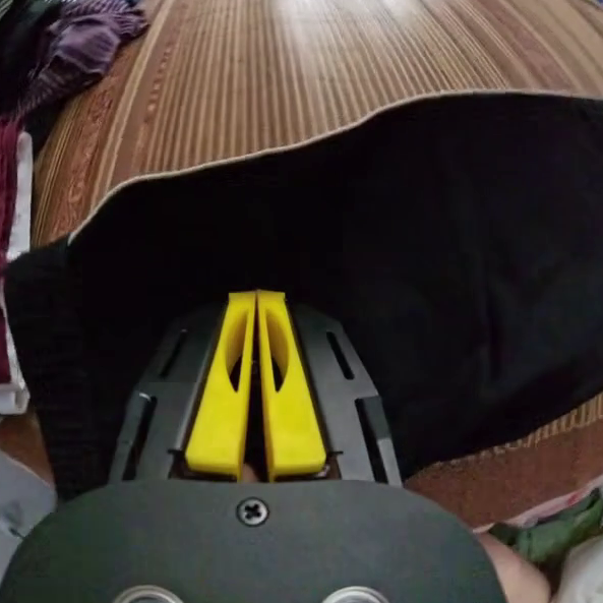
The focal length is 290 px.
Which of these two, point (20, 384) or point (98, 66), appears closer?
point (20, 384)

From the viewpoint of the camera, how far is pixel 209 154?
0.353 meters

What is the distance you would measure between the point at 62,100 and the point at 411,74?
76.8cm

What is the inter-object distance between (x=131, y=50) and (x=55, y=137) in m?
0.273

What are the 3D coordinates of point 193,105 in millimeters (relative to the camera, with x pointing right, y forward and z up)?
(-160, 374, 317)

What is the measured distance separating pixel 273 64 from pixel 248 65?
43 mm

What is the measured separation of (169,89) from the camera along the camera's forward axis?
15.21 inches

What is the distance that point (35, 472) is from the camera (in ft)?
0.909

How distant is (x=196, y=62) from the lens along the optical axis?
39.9cm

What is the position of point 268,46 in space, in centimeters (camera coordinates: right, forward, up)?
(-3.7, 39.8, 46.2)

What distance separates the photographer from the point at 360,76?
1.218 ft

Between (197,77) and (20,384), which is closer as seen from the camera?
(20,384)

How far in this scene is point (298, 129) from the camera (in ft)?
1.153

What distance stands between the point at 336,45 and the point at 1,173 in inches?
24.15

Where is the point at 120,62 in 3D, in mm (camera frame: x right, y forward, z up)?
(-377, 418, 542)

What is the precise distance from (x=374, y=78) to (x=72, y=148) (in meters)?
0.547

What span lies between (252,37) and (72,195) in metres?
0.450

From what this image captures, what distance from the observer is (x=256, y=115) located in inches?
14.27

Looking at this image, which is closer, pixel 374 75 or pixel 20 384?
pixel 20 384

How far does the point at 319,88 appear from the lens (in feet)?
1.207

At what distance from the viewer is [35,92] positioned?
0.375 metres
